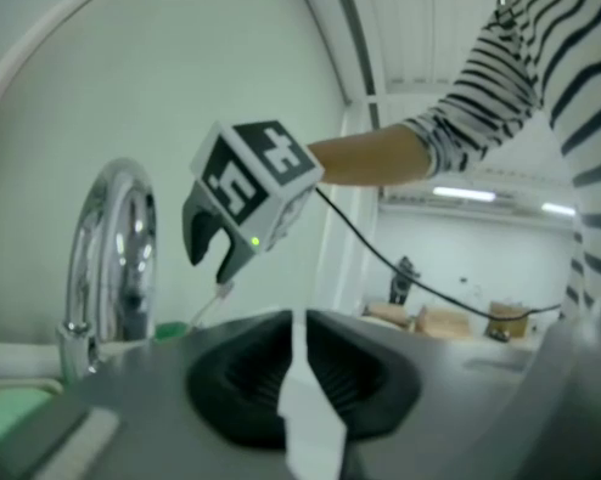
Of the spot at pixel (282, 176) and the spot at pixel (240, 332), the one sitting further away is the spot at pixel (282, 176).
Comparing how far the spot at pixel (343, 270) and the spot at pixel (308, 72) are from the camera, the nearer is the spot at pixel (308, 72).
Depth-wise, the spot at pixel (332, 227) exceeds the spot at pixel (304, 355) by 35.8 inches.
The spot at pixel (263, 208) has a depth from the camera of 4.5 inches.
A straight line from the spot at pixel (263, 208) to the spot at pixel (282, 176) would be 0.9 inches long.
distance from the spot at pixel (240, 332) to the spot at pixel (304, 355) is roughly 16.4 inches
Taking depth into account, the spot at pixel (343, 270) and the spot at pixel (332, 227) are 12.6 inches apart.
